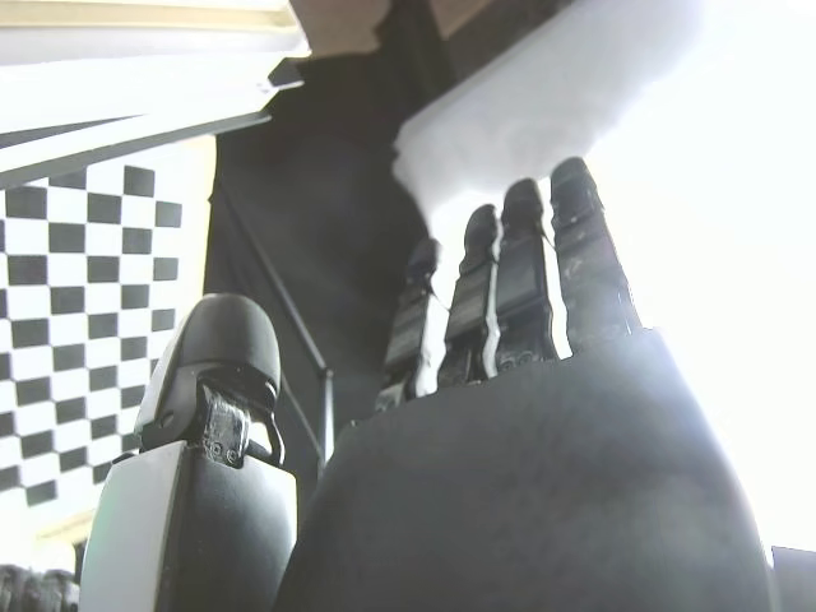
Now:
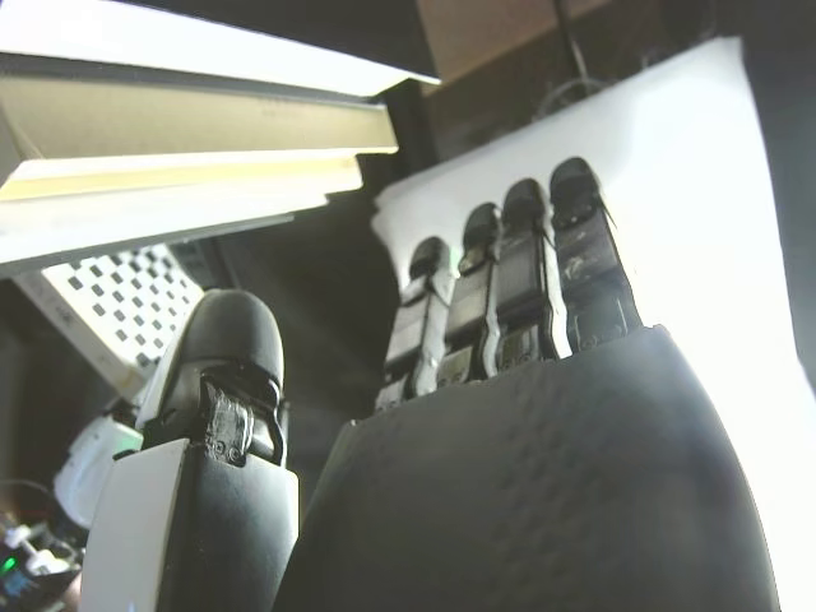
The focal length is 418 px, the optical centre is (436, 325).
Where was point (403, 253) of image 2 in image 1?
[428, 196]
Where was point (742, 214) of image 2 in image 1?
out of view
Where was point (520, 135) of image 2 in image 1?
[547, 30]
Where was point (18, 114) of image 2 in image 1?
out of view
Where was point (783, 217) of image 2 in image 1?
out of view
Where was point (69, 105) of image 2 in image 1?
out of view
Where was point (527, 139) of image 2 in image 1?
[555, 33]
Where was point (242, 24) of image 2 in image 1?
out of view
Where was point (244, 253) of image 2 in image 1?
[265, 221]
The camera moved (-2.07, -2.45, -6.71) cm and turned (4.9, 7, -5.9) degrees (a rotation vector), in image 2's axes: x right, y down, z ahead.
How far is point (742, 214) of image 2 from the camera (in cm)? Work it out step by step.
Same point in image 1: out of view, so can't triangulate
Depth: about 52.0 cm
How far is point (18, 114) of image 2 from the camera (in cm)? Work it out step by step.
Same point in image 1: out of view, so can't triangulate
Depth: about 9.7 cm
